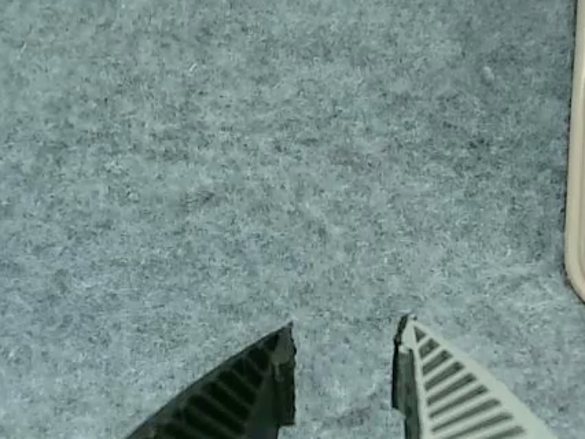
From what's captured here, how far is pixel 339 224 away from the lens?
18.7cm

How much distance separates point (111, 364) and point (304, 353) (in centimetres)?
5.6

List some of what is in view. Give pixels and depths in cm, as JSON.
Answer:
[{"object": "basket", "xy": [581, 157], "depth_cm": 18.2}]

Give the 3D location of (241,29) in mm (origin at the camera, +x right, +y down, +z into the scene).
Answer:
(-16, -59, 199)

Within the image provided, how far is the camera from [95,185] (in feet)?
0.63

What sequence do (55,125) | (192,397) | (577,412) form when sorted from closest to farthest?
(192,397), (577,412), (55,125)

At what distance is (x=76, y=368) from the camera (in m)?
0.18

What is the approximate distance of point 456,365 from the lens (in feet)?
0.36

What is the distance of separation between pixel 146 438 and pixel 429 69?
0.467 feet

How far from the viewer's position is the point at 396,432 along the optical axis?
0.18 meters

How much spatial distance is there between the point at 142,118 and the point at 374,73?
73 mm

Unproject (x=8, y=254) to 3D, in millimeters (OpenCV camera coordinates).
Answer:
(-84, 11, 190)

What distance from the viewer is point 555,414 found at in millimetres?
175

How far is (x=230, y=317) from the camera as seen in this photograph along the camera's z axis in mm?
184

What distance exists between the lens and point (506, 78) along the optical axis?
19.2cm

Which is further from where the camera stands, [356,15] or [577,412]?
[356,15]

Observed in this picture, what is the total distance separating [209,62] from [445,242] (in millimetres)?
91
